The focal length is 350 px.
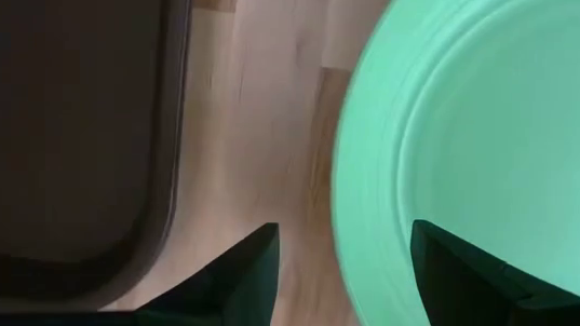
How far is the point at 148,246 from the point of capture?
16.3cm

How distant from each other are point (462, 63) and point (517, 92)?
3.2 centimetres

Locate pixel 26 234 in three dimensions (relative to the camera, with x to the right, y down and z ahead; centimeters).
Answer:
(-13.5, 3.7, 18.6)

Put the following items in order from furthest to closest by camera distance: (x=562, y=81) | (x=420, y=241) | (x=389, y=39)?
(x=562, y=81) > (x=389, y=39) > (x=420, y=241)

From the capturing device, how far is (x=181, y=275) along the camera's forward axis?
0.18 meters

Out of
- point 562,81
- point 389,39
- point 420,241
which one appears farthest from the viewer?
point 562,81

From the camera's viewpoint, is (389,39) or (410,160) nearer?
(389,39)

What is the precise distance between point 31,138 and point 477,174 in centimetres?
22.2

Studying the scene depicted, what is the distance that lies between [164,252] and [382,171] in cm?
11.9

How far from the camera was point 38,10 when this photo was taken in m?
0.18

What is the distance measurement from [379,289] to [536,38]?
0.14 m

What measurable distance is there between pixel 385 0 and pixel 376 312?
5.65 inches

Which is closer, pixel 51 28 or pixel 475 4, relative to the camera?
pixel 475 4

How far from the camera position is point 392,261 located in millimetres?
151

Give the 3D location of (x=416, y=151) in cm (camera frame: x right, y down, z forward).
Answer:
(6.0, -0.5, 16.3)

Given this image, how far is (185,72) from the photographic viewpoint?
0.537 feet

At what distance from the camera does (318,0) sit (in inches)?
6.75

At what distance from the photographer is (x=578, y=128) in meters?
0.16

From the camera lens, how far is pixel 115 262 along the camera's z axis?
17.5 centimetres

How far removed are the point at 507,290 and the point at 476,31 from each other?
0.14 meters

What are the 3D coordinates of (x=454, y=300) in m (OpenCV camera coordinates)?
(0.037, 0.031, 0.075)

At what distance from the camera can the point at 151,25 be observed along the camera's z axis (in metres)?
0.17
